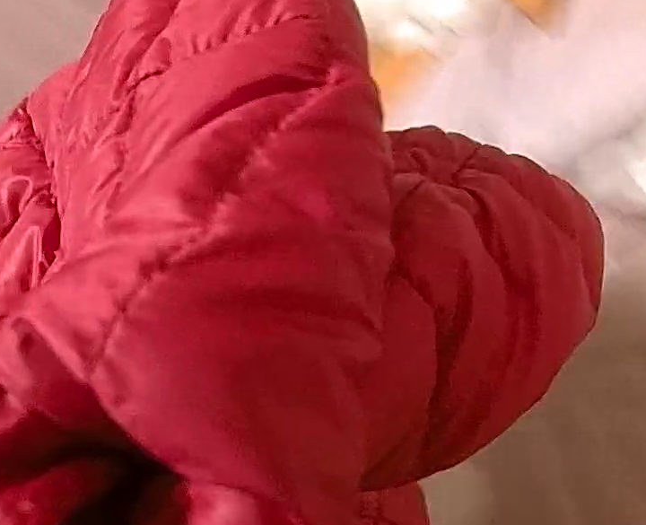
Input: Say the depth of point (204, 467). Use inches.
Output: 2.6 inches.
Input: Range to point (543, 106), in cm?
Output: 39.7 centimeters.
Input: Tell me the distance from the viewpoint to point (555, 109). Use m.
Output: 0.388 meters.
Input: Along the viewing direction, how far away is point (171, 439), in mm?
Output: 65 millimeters.
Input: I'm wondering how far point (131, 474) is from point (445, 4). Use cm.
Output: 54.3 centimeters.
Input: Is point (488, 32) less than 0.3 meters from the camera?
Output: No.
